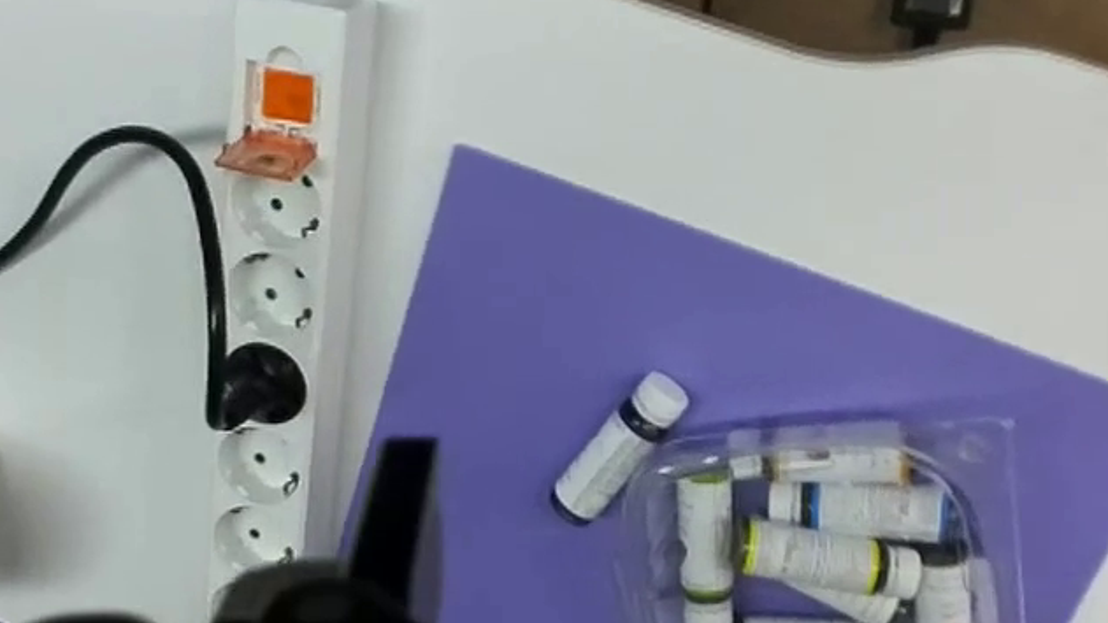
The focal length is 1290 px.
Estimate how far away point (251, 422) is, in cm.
58.9
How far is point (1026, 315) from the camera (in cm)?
53.1
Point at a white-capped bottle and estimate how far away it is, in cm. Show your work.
Position in the image: (641, 420)
Endpoints: (564, 515), (673, 381)
Span in the image = √((673 - 564)² + (515 - 381)²) = 173 px
True span ≈ 7.9 cm
Depth = focal length × true span / span in the image = 1290 × 7.9 / 173 = 58.9 cm
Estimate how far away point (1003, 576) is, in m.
0.53
